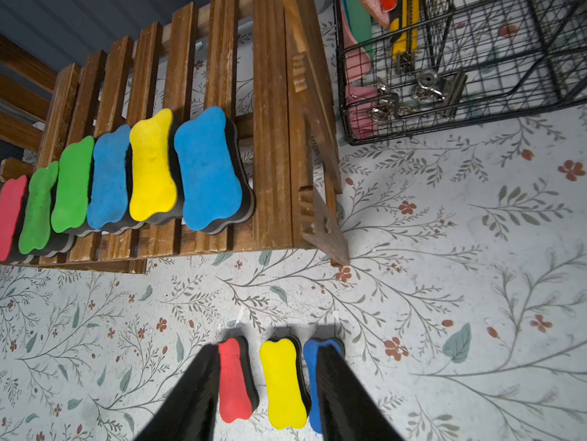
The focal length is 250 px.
Question: For this photo, is pixel (176,93) or pixel (175,339) closer to the camera?
Answer: pixel (176,93)

Question: For this photo, is pixel (459,81) or pixel (48,162) closer to the camera?
Answer: pixel (48,162)

Question: For this photo, is pixel (58,165) or pixel (21,73) closer to the camera?
Answer: pixel (58,165)

